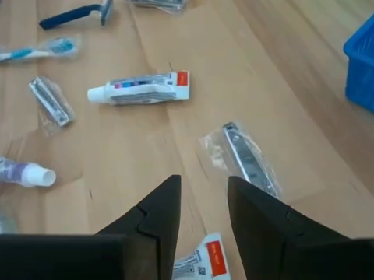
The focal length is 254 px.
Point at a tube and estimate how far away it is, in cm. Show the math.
Location: (142, 87)
Edges: (87, 97), (190, 84)
Size in the image = sqrt((190 - 87)**2 + (97 - 84)**2) = 104 px
Actual size ~ 10.2 cm
Distance from the camera = focal length * actual size / size in the image = 254 * 10.2 / 104 = 24.9 cm
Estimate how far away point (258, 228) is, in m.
0.074
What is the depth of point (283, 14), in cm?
25.7
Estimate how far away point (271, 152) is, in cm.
19.8
